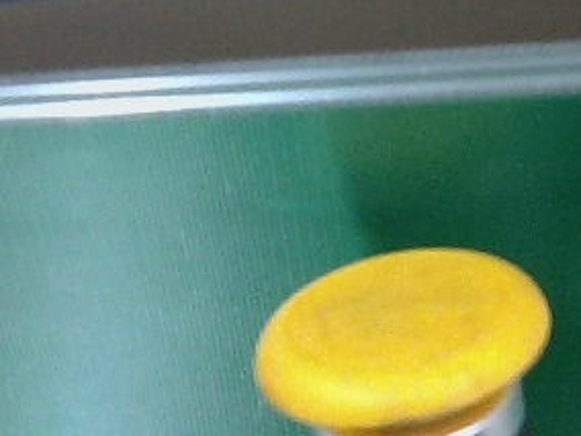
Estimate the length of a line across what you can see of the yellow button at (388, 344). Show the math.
Real size ~ 3.9 cm
Edges: (258, 344), (545, 344)
Size in pixels = 545 - 258 = 287 px
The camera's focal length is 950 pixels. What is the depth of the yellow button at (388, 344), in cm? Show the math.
Distance from the camera = focal length * real size / size in pixels = 950 * 3.9 / 287 = 12.9 cm
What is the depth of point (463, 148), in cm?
16.8
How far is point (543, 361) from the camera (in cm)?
17.9
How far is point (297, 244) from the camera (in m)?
0.176
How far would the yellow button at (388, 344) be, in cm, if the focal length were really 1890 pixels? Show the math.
Distance from the camera = focal length * real size / size in pixels = 1890 * 3.9 / 287 = 25.7 cm
